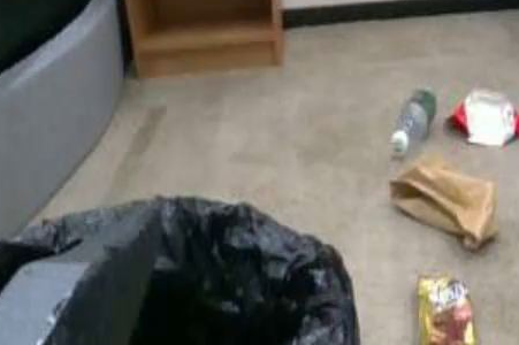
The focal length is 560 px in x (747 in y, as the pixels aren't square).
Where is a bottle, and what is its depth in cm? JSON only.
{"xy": [419, 112], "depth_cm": 111.2}
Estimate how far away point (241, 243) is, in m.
0.35
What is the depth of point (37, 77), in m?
1.00
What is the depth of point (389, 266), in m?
0.82
